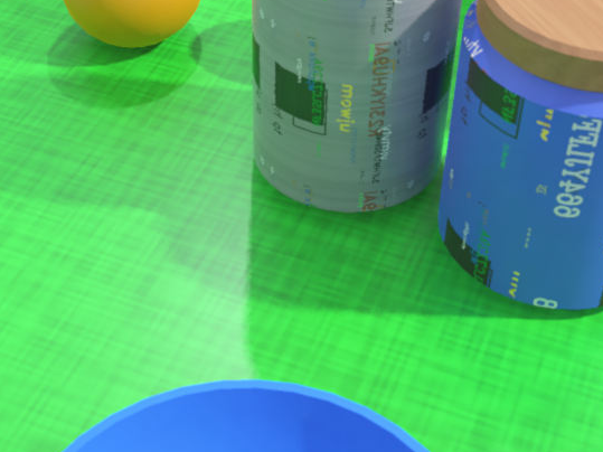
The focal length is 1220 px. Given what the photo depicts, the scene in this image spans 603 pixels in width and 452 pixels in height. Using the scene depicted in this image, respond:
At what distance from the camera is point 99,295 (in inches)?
17.03

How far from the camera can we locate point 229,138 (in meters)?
0.497

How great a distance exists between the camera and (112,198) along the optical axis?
469mm

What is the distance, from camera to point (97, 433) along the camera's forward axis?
1.117 feet

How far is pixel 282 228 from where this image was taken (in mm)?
459

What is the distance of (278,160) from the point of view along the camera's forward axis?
45.5cm

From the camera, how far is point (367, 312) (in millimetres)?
430

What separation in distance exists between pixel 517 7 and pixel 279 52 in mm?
88

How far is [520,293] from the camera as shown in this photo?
1.393ft

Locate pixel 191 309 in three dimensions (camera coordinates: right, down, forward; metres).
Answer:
(-0.039, 0.029, 0.429)

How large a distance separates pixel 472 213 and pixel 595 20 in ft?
0.267

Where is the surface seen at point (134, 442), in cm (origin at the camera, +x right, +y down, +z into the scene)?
(-4.8, 6.2, 34.9)

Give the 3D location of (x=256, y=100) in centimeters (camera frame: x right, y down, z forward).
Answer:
(-1.7, -4.7, 45.3)

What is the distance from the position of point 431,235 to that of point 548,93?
0.102 meters

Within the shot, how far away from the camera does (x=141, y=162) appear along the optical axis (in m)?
0.485
